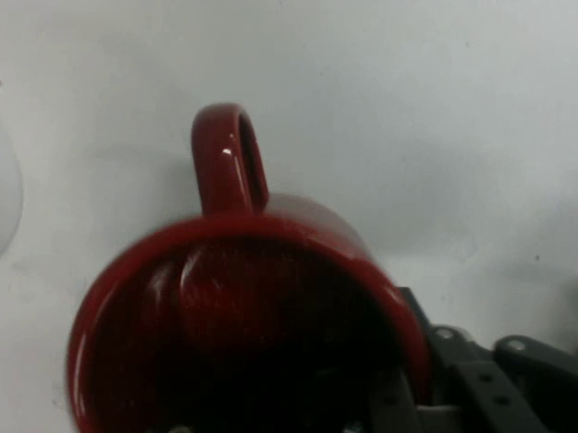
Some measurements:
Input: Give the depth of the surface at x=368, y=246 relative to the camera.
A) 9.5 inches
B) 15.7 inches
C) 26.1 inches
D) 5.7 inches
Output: A
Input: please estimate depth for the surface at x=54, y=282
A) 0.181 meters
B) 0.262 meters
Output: B
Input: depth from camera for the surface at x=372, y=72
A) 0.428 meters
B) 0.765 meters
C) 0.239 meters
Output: C
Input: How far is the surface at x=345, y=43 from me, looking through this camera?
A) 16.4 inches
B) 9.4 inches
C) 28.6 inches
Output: B
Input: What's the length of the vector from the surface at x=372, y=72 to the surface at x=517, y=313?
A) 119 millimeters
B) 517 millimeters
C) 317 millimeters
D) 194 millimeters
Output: A
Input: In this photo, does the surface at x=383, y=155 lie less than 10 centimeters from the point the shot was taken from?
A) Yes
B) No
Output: B
